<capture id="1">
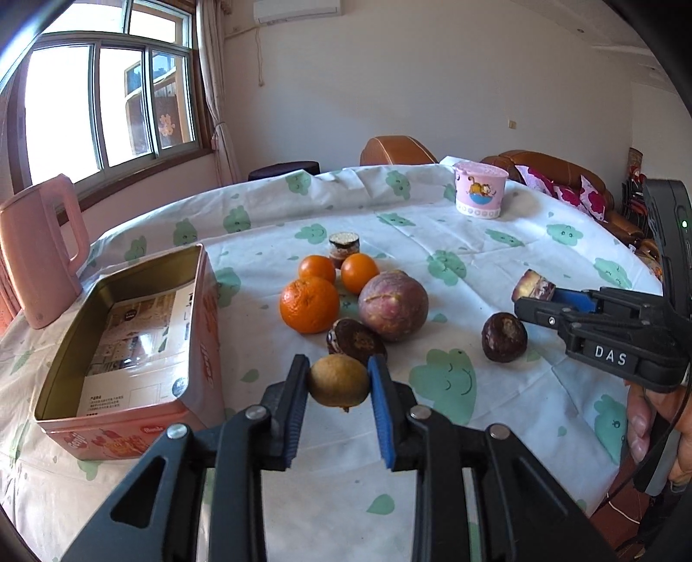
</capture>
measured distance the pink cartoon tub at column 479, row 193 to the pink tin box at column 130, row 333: 512 millimetres
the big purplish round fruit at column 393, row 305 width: 47 millimetres
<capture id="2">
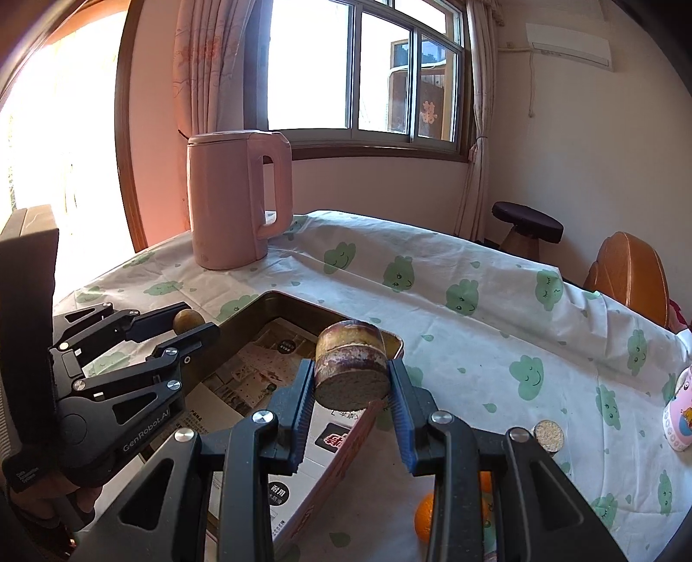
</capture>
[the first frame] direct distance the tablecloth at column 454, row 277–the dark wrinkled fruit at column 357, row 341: 144 millimetres
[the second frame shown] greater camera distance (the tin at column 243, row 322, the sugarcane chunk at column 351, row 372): The tin
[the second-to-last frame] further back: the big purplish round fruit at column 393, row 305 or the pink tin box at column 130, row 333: The pink tin box
